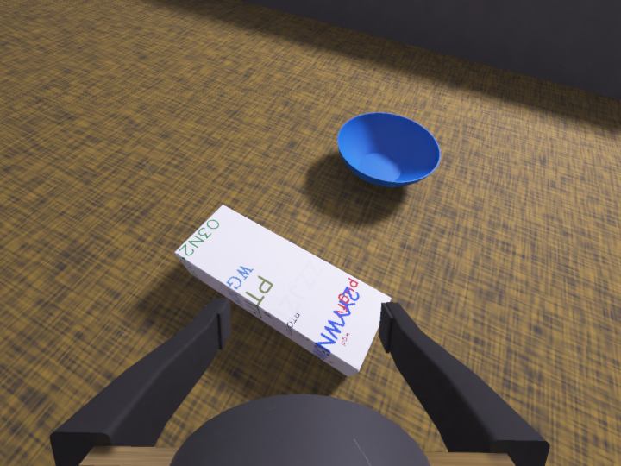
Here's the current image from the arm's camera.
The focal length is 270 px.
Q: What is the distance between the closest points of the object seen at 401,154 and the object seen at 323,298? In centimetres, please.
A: 11.0
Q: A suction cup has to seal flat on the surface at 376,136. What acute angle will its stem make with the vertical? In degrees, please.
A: 44
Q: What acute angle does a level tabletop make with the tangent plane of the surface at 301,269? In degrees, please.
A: 0
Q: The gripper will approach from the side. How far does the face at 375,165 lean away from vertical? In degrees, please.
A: 90
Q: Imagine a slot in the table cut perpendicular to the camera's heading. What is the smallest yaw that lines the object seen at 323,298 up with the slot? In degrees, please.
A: 31
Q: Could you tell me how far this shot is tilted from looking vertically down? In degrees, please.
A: 32
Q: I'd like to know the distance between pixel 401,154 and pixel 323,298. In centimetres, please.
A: 22.8
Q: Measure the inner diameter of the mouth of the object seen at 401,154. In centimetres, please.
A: 11.3
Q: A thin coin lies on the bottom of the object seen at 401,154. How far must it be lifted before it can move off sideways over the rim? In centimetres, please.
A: 3.6
